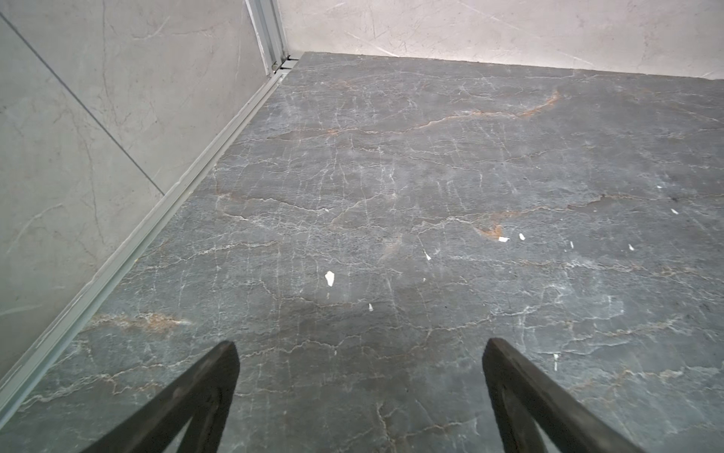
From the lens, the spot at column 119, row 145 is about 24.4 centimeters away.
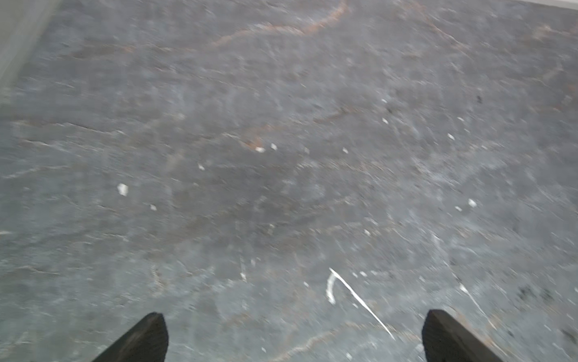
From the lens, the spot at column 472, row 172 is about 27.7 centimeters away.
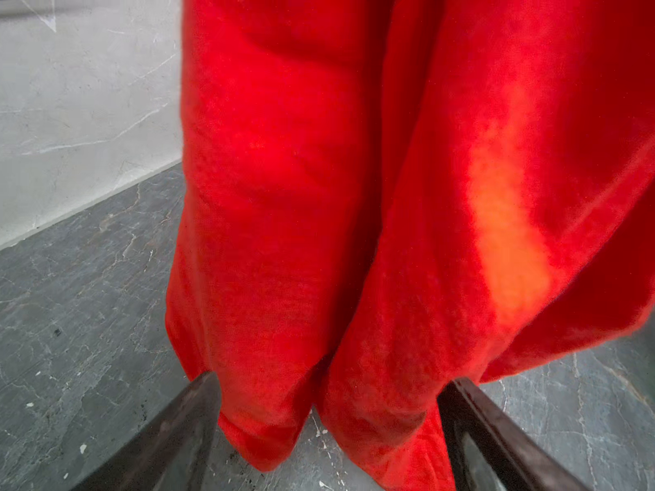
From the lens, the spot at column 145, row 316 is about 30.8 centimeters away.
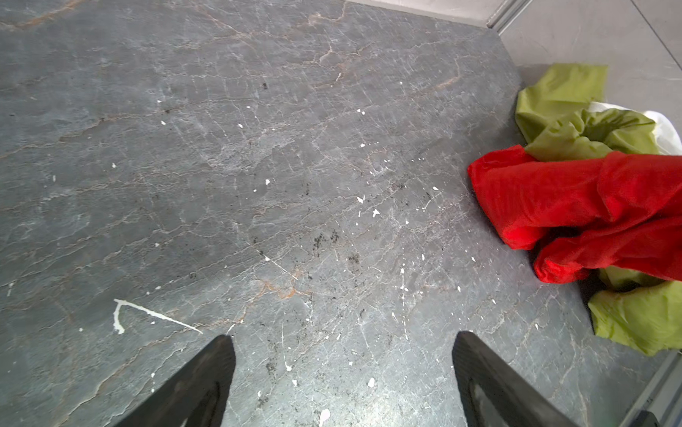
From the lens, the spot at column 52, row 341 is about 18.8 centimeters away.
